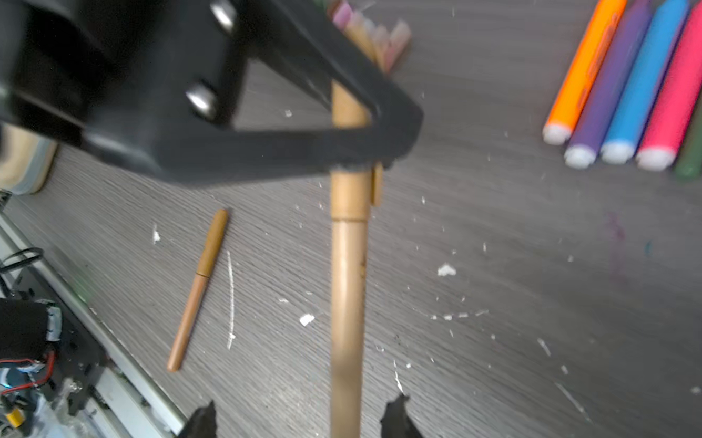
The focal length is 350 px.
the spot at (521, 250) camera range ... 237 mm.
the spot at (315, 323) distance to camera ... 262 mm.
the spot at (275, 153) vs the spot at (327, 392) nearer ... The spot at (275, 153).
